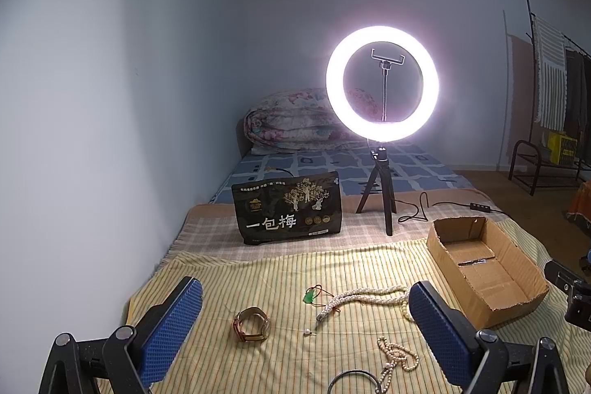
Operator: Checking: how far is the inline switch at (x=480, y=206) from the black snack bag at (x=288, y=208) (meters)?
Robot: Approx. 0.573 meters.
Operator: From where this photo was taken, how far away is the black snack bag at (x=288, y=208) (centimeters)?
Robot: Approx. 55.7 centimeters.
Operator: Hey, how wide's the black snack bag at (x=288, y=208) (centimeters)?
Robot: Approx. 14.3 centimeters.
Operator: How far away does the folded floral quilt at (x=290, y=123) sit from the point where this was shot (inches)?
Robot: Approx. 48.9 inches.
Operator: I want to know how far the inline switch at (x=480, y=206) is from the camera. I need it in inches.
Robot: Approx. 24.6 inches.
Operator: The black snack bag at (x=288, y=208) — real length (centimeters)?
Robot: Approx. 23.7 centimeters.
